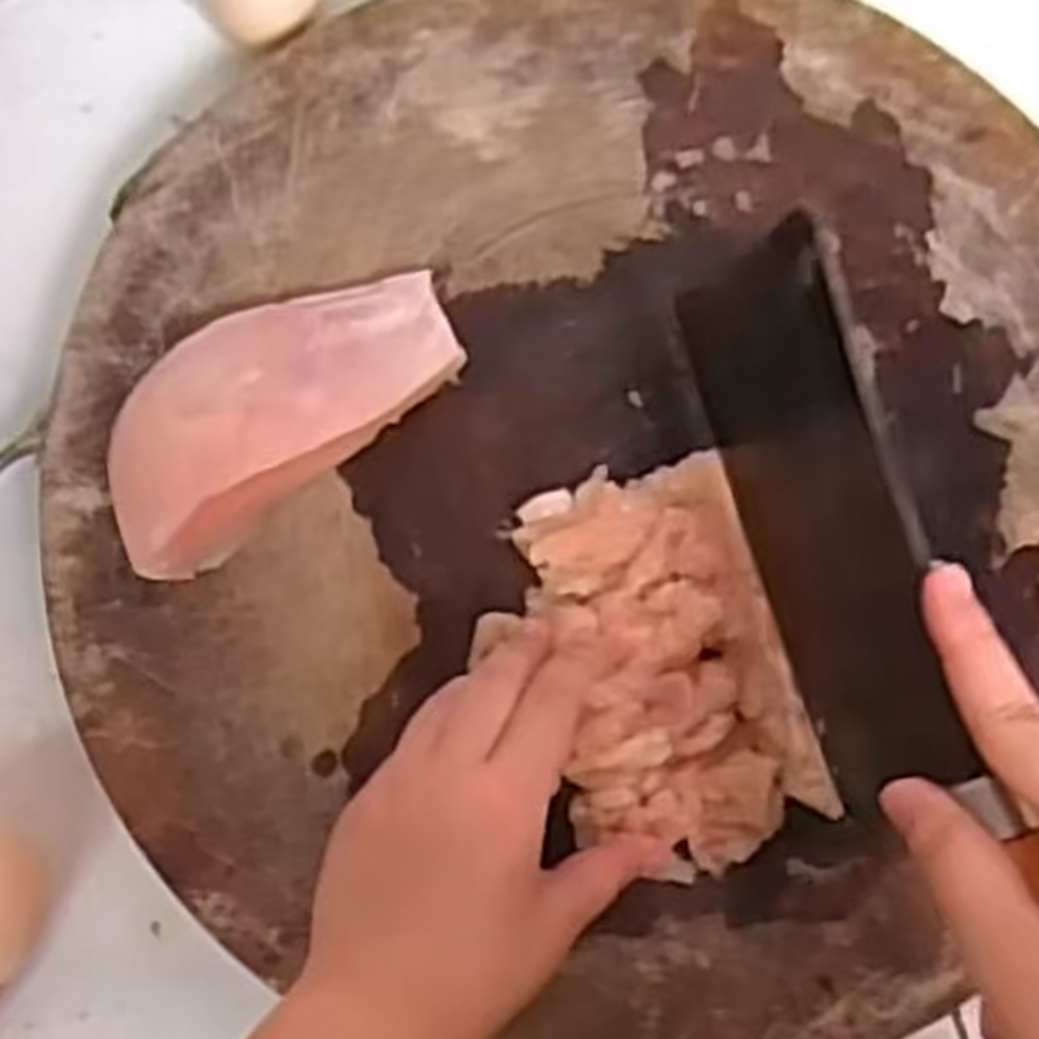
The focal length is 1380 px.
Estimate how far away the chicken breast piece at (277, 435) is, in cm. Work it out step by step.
Endpoints: (116, 520), (430, 270)
Real span ≈ 13.1 cm
Span in pixels = √((430 − 116)² + (520 − 270)²) = 401 px
Distance = focal length × real span ÷ span in pixels = 1380 × 13.1 ÷ 401 = 45.1 cm
